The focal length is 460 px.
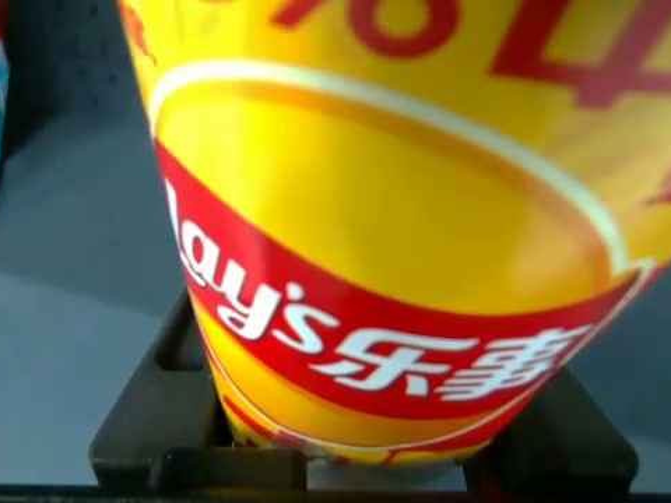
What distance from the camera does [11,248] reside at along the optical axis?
10.69 inches

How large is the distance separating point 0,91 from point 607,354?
0.408m

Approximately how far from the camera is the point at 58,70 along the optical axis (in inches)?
13.32

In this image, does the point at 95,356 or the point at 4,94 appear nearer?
the point at 95,356

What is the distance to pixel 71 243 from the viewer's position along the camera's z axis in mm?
279

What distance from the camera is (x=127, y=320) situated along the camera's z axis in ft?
0.813

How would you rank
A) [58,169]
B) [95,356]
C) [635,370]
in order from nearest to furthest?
[95,356]
[635,370]
[58,169]

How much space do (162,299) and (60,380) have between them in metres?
0.065

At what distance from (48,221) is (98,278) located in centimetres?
6.5

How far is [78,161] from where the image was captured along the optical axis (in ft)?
1.077

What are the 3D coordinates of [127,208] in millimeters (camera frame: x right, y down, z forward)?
(-139, -28, 302)

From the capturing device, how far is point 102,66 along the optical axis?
331 millimetres

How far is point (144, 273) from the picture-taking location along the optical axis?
270mm

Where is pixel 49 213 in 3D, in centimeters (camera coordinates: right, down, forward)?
(-18.9, -2.5, 29.3)

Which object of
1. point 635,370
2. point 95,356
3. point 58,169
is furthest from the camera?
point 58,169

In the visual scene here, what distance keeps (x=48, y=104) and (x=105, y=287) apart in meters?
0.203

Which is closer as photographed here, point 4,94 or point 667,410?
point 667,410

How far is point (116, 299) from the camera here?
0.837 feet

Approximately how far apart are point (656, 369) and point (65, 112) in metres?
0.444

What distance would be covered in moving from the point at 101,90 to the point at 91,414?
0.821 ft

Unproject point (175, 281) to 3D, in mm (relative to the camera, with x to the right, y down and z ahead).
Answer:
(-94, 18, 268)

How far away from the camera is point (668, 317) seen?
0.958 feet

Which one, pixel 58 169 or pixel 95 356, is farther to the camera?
pixel 58 169
